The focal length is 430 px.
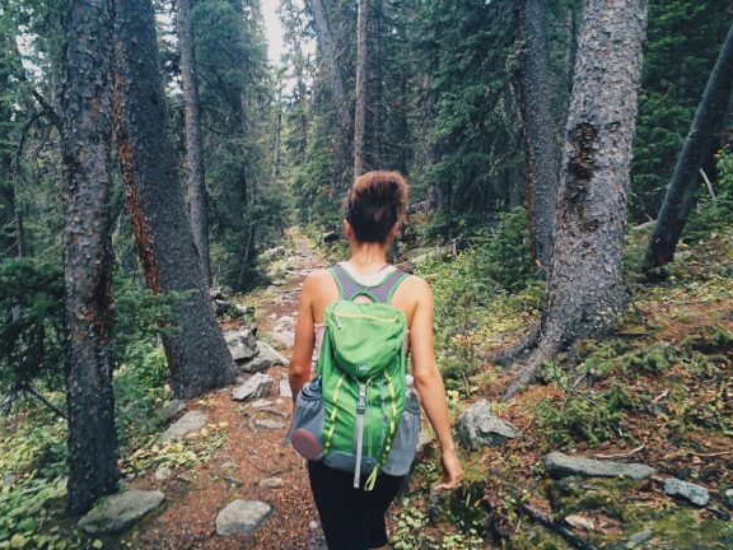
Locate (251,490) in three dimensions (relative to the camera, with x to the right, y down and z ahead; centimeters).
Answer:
(-122, 227, 448)

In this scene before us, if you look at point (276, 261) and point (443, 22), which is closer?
point (443, 22)

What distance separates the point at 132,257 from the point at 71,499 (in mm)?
8899

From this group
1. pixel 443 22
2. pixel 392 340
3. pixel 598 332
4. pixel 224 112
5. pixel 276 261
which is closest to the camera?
pixel 392 340

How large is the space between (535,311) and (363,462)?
6398 mm

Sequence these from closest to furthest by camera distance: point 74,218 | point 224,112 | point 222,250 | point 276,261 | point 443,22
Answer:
1. point 74,218
2. point 443,22
3. point 224,112
4. point 222,250
5. point 276,261

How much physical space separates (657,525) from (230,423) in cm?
473

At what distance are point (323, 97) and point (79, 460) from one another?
17222mm

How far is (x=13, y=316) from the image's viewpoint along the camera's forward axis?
401cm

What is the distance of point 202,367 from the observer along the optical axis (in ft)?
21.5

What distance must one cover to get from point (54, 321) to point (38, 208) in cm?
1564

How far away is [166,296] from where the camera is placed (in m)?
4.60

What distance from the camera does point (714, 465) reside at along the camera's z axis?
3184mm

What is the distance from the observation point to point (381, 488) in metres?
2.32

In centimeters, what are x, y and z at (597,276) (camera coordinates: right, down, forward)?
(255, 2, 495)

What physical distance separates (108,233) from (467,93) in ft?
32.5

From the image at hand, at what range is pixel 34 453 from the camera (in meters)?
5.52

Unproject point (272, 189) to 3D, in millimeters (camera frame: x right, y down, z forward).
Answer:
(-4703, -4290, 21293)

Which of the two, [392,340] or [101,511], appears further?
[101,511]

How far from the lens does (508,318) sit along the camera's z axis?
7.81m

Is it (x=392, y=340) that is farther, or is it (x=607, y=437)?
(x=607, y=437)

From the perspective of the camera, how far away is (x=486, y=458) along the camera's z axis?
12.7 ft

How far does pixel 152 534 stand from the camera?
3787mm
